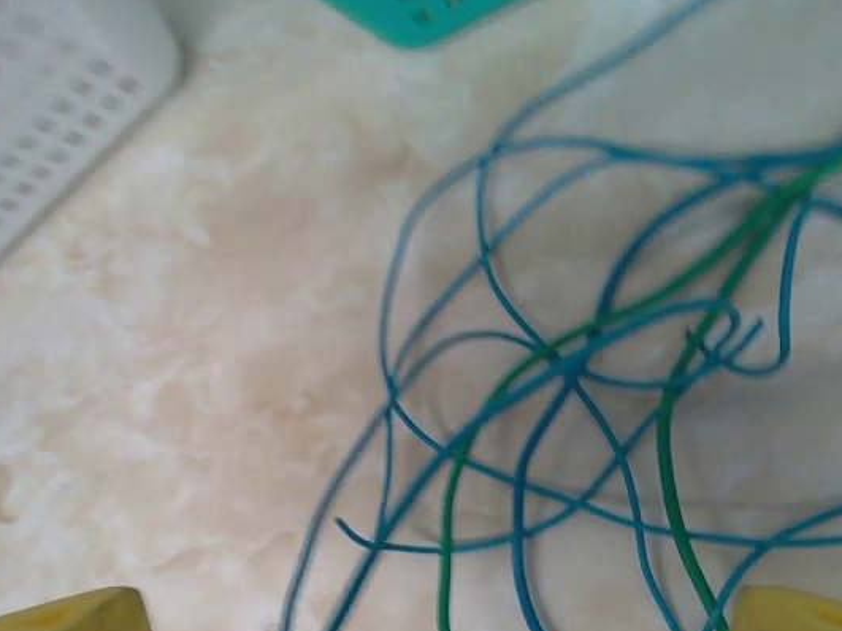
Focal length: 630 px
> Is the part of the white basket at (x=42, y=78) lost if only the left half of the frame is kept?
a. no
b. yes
a. no
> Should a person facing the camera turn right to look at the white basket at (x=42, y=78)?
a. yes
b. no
a. yes
